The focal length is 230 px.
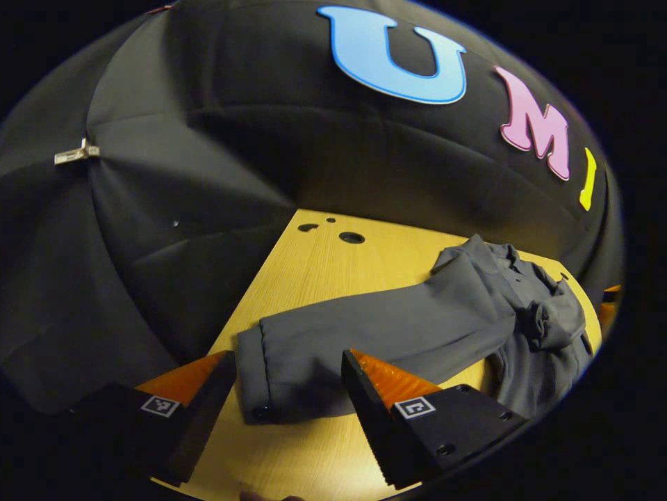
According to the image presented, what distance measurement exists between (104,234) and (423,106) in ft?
2.319

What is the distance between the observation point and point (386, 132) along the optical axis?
0.384 m

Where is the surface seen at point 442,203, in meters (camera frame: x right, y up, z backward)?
(0.280, 0.132, -0.506)

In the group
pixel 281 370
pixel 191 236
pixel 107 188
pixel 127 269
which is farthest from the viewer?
pixel 191 236

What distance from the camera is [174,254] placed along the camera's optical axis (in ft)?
1.346

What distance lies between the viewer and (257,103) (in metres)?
0.329

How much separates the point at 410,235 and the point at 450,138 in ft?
0.916

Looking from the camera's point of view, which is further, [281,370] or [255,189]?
[255,189]

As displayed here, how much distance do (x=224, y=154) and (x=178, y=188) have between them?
131 mm

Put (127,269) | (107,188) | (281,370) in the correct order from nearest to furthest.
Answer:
(281,370), (107,188), (127,269)

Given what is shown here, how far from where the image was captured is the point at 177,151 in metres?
0.338

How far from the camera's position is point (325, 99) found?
0.332m

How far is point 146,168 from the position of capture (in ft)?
0.992

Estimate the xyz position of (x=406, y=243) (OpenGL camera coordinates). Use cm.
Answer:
(16.1, 1.7, -47.3)

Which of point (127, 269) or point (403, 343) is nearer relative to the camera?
point (403, 343)

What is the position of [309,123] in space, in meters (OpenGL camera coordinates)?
(-0.034, 0.286, -0.375)

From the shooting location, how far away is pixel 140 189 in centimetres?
31.0

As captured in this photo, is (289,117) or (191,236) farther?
(191,236)

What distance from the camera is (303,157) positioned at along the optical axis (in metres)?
0.440

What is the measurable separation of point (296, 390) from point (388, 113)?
499 millimetres

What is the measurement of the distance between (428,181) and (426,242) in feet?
0.523

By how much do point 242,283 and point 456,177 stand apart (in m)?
0.625

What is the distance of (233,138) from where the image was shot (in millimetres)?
383
